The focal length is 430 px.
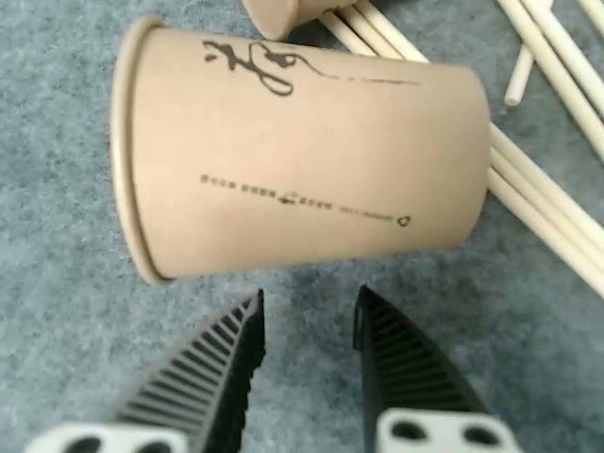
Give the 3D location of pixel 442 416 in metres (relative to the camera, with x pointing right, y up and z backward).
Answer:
(0.024, -0.032, -0.073)

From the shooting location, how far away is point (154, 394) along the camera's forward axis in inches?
3.35

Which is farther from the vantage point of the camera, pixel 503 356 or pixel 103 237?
pixel 103 237

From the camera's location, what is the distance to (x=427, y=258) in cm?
14.5

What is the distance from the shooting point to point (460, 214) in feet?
0.34

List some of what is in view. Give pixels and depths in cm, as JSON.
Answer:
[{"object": "brown paper cup", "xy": [283, 156], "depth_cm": 9.1}]

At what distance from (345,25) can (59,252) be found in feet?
0.44

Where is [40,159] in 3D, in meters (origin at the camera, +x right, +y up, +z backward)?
(-0.101, 0.027, -0.166)

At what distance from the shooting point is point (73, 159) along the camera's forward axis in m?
0.16

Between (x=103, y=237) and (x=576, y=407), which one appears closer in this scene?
(x=576, y=407)

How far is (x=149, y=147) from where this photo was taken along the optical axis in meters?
0.09

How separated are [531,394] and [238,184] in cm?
11.2

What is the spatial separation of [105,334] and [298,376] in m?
0.07

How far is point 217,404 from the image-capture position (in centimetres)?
8.2

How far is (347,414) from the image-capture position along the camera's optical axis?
13.6 cm

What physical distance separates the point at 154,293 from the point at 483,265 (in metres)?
0.11

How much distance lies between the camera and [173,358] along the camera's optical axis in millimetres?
95
